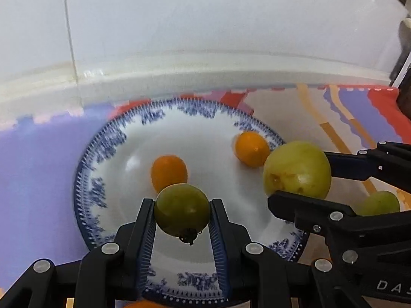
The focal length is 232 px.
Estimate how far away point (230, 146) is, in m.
0.242
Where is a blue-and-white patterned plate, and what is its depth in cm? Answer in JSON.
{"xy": [105, 150], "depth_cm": 21.3}
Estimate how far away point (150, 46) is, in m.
0.238
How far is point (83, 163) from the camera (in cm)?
19.7
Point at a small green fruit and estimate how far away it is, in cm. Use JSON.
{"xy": [182, 209], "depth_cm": 10.2}
